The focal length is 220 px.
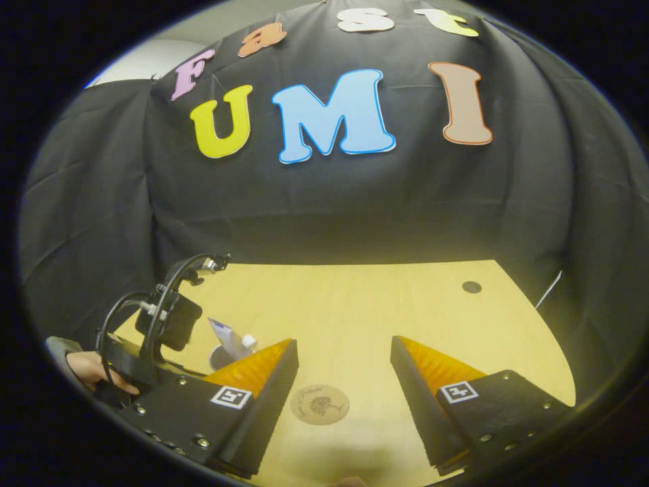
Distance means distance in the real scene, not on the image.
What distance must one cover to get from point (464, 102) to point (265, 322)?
77.0 centimetres

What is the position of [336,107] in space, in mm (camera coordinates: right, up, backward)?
(23, 415, -476)

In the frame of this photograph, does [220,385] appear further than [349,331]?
No

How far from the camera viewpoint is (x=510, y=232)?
17.41 inches

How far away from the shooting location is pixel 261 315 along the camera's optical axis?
454 mm

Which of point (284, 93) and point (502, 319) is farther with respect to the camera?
point (284, 93)

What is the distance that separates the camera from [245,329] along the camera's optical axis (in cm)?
40.9

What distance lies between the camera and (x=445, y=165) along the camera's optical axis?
45.1cm

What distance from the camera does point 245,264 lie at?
2.342 ft

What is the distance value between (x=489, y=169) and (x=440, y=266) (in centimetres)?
34.1

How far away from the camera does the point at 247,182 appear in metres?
0.67

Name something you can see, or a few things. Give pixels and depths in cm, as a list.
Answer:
- coaster [320, 403]: 22.5 cm

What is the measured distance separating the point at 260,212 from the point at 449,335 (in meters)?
0.66

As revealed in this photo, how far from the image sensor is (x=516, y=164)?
36.1 cm

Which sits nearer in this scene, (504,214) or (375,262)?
(504,214)

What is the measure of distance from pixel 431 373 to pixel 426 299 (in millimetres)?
390

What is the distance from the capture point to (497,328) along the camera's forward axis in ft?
0.94

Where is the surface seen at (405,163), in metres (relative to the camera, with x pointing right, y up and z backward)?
(0.201, 0.232, -0.484)
